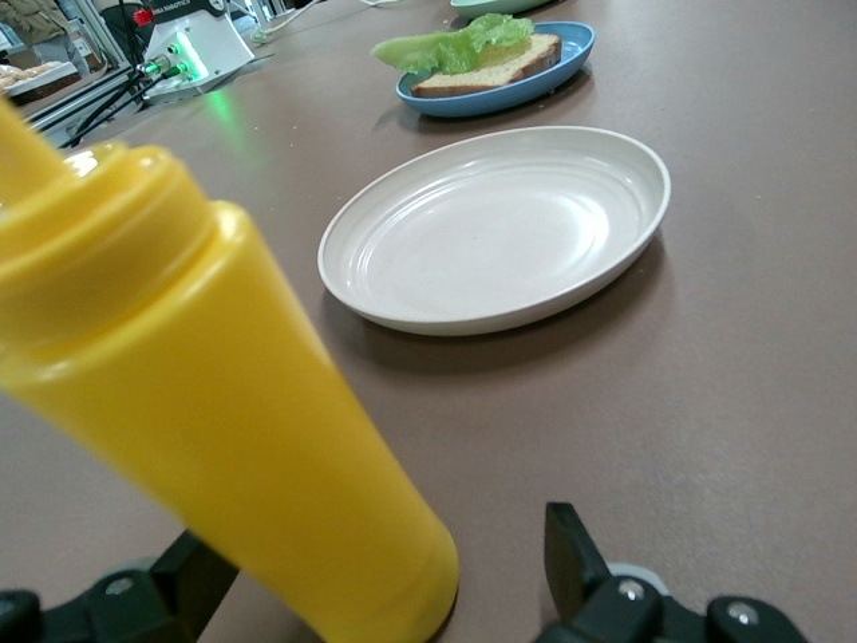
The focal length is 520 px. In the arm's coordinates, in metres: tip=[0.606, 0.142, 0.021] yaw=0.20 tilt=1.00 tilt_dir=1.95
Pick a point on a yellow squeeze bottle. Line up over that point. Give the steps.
Yellow squeeze bottle: pixel (158, 338)
Going straight down, the gripper lands at: (420, 547)
Error right in the image ≈ 0.003 m
Error up in the image ≈ -0.031 m (measured parallel to the ground, though from here the point appears above the landing spot)
Image right, in the arm's axes = (cos(yaw), sin(yaw)) = (cos(0.20), sin(0.20)) = (0.980, 0.199)
Image up, in the arm's axes = (-sin(yaw), cos(yaw)) = (-0.199, 0.980)
Move = error right × image right + error up × image up = 0.003 × (0.980, 0.199) + (-0.031) × (-0.199, 0.980) = (0.009, -0.030) m
Target = tip + move = (0.606, 0.142) + (0.009, -0.030) = (0.615, 0.112) m
Length of the move = √(0.009² + (-0.030)²) = 0.031 m
Lined up before moving (within 0.02 m)? 0.031 ≥ 0.02, so no
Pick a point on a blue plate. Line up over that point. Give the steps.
Blue plate: pixel (492, 97)
Going straight down, the gripper lands at: (420, 547)
Error right in the image ≈ 0.068 m
Error up in the image ≈ 0.373 m
Image right, in the arm's axes = (cos(yaw), sin(yaw)) = (cos(0.20), sin(0.20)) = (0.980, 0.199)
Image up, in the arm's axes = (-sin(yaw), cos(yaw)) = (-0.199, 0.980)
Move = error right × image right + error up × image up = 0.068 × (0.980, 0.199) + 0.373 × (-0.199, 0.980) = (-0.008, 0.379) m
Target = tip + move = (0.606, 0.142) + (-0.008, 0.379) = (0.598, 0.521) m
Length of the move = √((-0.008)² + 0.379²) = 0.379 m
Lined up before moving (within 0.02 m)? 0.379 ≥ 0.02, so no
